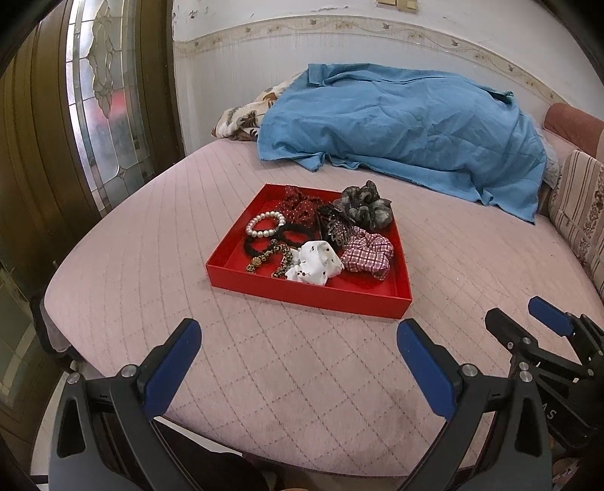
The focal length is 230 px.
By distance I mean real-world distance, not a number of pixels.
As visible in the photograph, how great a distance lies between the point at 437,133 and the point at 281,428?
72.3 cm

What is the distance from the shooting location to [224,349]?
21.2cm

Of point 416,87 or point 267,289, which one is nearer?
point 267,289

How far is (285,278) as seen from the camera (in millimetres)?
264

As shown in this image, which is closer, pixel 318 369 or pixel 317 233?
pixel 318 369

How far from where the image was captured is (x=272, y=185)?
1.391ft

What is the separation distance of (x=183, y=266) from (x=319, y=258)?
0.196 meters

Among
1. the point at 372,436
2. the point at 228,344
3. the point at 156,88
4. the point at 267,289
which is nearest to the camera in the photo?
the point at 372,436

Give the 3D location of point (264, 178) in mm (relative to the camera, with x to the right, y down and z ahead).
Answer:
(-85, -180, 536)

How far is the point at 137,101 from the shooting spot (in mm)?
662

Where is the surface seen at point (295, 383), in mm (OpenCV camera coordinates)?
(-4, 120, 190)

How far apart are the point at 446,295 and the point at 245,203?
388mm

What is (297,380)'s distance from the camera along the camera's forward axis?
7.59 inches

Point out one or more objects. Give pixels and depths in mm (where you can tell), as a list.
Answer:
- pearl bracelet [264, 224]
- red checked scrunchie [369, 254]: 277 mm
- red tray [302, 292]: 246 mm
- blue blanket [407, 124]: 524 mm
- white dotted scrunchie [315, 263]: 241 mm
- dark grey scrunchie [364, 203]: 352 mm

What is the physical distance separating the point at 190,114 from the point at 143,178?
16.99 inches

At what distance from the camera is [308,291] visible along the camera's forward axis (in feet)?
0.799

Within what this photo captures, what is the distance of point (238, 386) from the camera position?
18.6 centimetres

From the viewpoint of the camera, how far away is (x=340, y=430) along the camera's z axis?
0.158 meters
